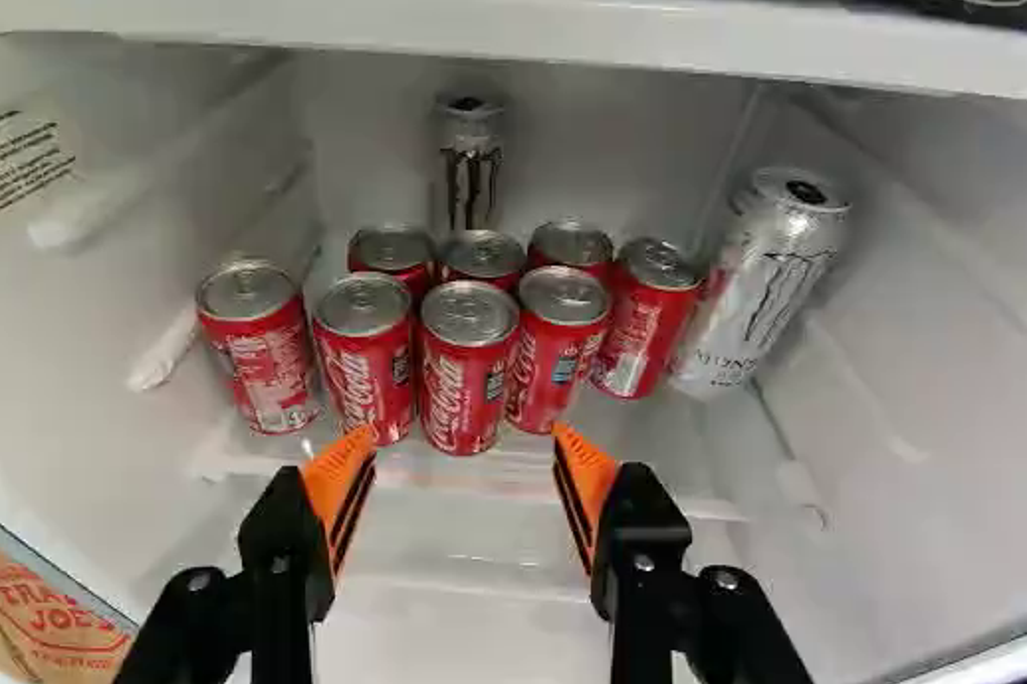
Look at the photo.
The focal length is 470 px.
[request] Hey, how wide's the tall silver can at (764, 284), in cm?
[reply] 5.6 cm
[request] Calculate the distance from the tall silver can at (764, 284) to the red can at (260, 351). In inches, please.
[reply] 11.5 in
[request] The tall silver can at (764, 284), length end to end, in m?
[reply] 0.148 m
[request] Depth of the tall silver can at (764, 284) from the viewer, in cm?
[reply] 27.8 cm
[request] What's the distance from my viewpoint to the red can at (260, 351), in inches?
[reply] 10.3 in
